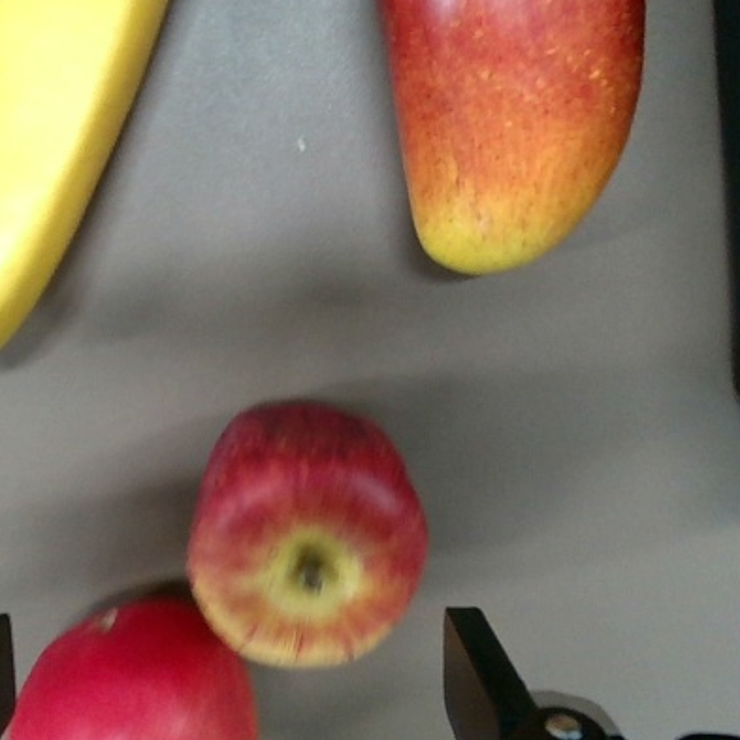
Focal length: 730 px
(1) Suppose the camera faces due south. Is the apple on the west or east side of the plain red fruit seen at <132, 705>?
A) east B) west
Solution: B)
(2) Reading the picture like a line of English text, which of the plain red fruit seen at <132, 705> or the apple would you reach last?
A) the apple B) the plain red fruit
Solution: A)
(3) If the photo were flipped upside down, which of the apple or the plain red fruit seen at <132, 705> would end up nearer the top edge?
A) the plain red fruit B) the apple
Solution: A)
